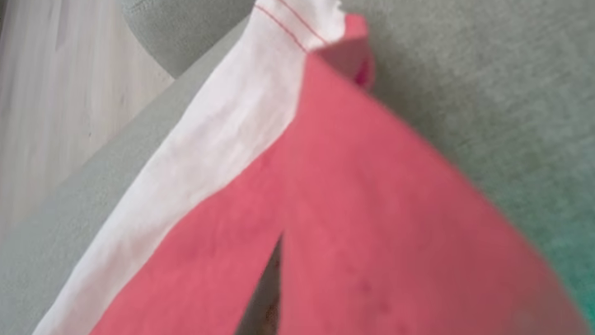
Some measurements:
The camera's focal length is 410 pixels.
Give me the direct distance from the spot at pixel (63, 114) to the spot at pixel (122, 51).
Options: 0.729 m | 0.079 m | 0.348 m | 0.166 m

0.348 m

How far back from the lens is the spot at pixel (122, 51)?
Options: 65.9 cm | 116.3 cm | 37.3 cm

116.3 cm

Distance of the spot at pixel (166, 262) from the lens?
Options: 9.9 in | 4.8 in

4.8 in

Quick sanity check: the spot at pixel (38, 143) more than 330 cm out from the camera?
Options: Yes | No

No

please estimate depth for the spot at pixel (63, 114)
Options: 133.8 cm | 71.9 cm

133.8 cm

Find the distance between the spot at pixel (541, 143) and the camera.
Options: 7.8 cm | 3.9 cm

7.8 cm

